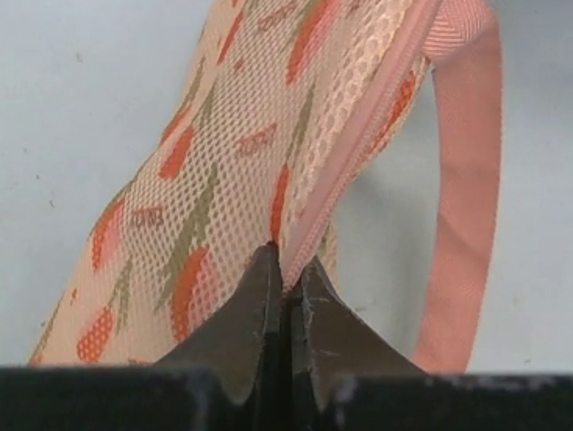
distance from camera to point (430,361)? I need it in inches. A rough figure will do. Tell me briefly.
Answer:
Approximately 10 inches.
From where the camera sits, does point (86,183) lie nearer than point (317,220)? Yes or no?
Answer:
No.
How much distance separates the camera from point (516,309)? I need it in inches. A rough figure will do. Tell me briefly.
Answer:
Looks like 10 inches.
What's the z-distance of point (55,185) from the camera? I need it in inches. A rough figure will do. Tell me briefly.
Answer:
12 inches from the camera.
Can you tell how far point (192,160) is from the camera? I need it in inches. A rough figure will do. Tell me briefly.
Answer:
Its depth is about 7 inches.
